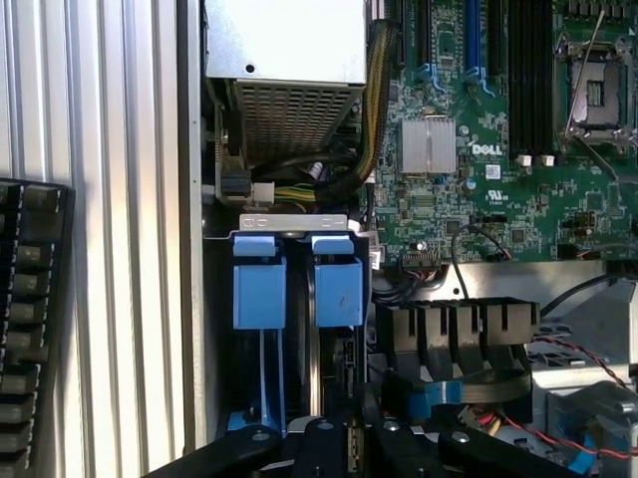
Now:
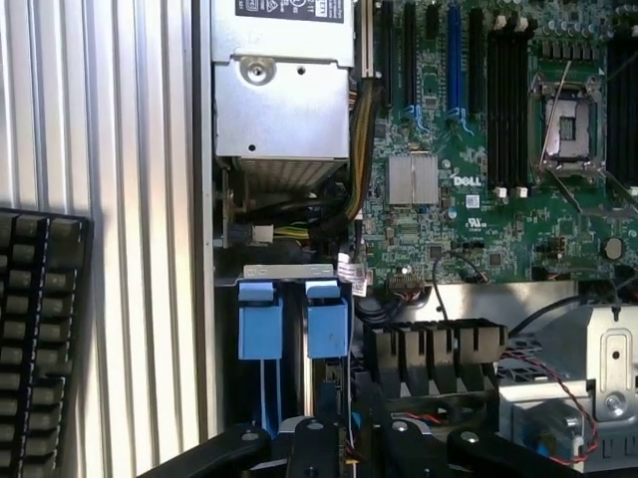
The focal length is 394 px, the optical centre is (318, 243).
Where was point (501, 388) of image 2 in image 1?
[534, 373]
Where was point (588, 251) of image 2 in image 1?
[619, 227]
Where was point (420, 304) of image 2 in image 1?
[435, 285]
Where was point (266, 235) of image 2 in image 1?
[266, 194]
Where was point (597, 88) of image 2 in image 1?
[628, 49]
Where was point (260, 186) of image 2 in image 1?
[260, 143]
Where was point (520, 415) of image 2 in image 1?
[557, 403]
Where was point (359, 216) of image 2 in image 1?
[371, 179]
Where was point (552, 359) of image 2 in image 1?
[587, 344]
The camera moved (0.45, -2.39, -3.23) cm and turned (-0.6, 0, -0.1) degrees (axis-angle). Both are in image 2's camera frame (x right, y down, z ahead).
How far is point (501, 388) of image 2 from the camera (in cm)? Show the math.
In image 1: (534, 373)
Lens distortion: small
Corrected for the turn = (534, 373) rotated by (0.6, 0, 0.1) degrees = (533, 369)
Parallax in x = 533 − 501 = 32 px
Pixels from centre = 533 − 318 = 215 px
Depth = (focal length × move right − pixels from centre × move ahead) ÷ parallax = (394 × 0.45 − 215 × (-3.23)) ÷ 32 = (177.3 − (-694.45)) ÷ 32 = 871.75 ÷ 32 = 27.2 cm
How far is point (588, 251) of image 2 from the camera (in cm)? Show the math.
In image 1: (619, 227)
Lens distortion: small
Corrected for the turn = (619, 227) rotated by (0.6, 0, 0.1) degrees = (619, 223)
Parallax in x = 619 − 588 = 31 px
Pixels from centre = 619 − 318 = 301 px
Depth = (focal length × move right − pixels from centre × move ahead) ÷ parallax = (394 × 0.45 − 301 × (-3.23)) ÷ 31 = (177.3 − (-972.23)) ÷ 31 = 1149.53 ÷ 31 = 37.1 cm
